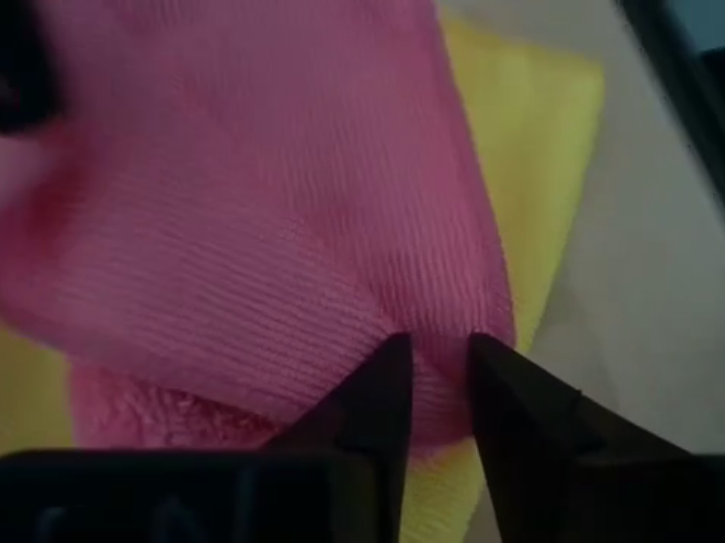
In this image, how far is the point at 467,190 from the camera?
124mm

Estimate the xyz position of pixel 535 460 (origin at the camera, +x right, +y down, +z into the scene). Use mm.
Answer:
(24, 27, 67)

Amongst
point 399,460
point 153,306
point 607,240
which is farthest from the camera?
point 607,240

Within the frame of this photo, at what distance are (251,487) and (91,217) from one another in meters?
0.092

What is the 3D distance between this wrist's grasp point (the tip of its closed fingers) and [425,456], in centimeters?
2.2

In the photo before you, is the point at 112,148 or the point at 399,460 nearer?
the point at 399,460

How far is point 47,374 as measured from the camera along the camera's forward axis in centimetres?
11.8

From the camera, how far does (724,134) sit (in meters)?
0.156

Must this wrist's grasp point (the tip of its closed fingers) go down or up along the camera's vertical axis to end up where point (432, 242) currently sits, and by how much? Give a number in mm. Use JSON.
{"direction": "up", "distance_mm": 27}

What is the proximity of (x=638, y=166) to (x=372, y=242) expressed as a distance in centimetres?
10.1

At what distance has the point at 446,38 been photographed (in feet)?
0.509

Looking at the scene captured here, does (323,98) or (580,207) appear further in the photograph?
(580,207)

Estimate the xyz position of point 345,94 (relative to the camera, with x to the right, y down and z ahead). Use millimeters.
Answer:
(-4, -46, 128)

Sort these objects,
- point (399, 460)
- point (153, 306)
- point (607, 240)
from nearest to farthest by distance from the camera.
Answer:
1. point (399, 460)
2. point (153, 306)
3. point (607, 240)

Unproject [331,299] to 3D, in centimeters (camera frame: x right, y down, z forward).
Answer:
(-0.6, 0.6, 10.5)

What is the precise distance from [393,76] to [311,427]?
10.1 centimetres

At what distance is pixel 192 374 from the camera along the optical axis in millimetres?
99

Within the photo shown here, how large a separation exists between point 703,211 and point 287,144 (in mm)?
131

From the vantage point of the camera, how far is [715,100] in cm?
16.0

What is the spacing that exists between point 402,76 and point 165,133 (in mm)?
63

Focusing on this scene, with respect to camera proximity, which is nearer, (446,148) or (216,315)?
(216,315)

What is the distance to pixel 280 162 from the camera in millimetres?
120

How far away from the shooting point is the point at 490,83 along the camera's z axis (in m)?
0.152

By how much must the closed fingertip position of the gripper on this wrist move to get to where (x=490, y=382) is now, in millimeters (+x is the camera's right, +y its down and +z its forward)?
(3, 0, -23)

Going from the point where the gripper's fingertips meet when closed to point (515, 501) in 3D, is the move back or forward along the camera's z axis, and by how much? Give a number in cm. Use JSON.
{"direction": "back", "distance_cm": 3.3}

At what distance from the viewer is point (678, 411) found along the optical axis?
0.127 meters
